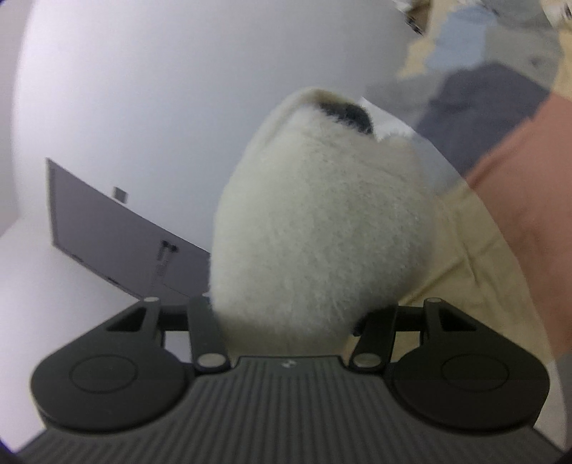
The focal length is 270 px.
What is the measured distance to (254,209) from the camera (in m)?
0.089

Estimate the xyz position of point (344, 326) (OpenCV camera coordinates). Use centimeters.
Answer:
(1.8, 3.4, 8.5)

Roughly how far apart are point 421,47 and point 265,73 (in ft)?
2.165

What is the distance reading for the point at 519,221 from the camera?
17.6 cm

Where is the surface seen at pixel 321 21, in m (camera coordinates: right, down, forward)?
(0.115, -0.786, 0.805)

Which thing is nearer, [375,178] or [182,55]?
[375,178]

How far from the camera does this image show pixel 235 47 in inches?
34.48

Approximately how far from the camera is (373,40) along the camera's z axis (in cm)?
83.5

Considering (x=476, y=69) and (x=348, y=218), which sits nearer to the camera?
(x=348, y=218)

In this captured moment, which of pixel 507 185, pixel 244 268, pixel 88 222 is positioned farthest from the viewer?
pixel 88 222

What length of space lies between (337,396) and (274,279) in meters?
0.045

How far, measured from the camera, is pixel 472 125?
0.279 meters

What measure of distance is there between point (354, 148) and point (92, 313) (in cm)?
235.1

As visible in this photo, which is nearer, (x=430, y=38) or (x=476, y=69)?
(x=476, y=69)

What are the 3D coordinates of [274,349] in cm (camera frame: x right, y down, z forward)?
(-0.6, 4.4, 8.8)

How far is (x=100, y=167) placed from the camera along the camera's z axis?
4.053 feet

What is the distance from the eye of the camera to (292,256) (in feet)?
0.278

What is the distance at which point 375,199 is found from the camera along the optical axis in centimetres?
8.3

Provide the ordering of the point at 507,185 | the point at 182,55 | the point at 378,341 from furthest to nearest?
1. the point at 182,55
2. the point at 507,185
3. the point at 378,341

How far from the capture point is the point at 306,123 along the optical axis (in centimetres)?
8.7

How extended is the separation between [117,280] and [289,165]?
236.5 centimetres

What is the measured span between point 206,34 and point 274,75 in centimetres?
34.5

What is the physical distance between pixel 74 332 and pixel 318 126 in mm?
2322
